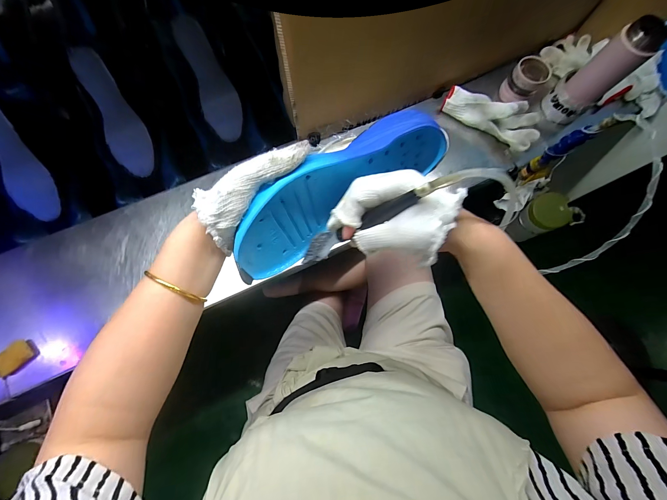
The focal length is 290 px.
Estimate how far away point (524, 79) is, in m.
0.548
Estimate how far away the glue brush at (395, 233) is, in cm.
27.8
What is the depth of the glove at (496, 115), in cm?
56.6
